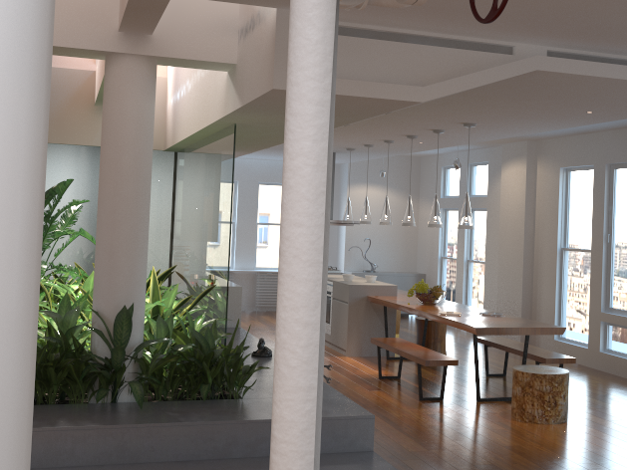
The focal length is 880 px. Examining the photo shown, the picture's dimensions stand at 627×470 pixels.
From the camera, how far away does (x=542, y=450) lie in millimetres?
6231

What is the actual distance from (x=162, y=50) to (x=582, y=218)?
639 centimetres

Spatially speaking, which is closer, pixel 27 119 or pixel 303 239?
pixel 27 119

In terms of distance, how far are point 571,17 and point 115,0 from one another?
285 cm

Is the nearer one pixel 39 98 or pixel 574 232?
pixel 39 98

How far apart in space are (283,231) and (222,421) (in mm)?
3600

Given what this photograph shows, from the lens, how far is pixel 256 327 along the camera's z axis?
1277 centimetres

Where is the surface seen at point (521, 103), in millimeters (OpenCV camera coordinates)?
(1593, -1010, 6635)

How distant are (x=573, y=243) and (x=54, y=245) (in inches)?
234

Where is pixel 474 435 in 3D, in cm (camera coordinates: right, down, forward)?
(121, 150, 663)

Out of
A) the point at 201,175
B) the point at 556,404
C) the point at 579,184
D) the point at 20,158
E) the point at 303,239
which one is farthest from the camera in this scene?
the point at 579,184

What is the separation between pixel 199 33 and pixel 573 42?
2387mm

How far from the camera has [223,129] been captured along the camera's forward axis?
7110mm

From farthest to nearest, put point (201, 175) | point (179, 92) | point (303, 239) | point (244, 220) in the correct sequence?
1. point (244, 220)
2. point (179, 92)
3. point (201, 175)
4. point (303, 239)

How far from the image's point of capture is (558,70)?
5.24m

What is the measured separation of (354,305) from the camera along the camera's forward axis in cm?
1027

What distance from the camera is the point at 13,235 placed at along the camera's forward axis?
158 cm

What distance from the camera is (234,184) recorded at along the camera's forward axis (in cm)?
1491

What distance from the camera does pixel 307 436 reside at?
186 cm

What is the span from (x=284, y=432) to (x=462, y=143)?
8701mm

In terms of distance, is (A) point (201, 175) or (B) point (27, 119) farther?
(A) point (201, 175)

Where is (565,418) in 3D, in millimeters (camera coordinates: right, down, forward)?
(2049, 1495, 7137)

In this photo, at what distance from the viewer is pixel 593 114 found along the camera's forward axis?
706cm
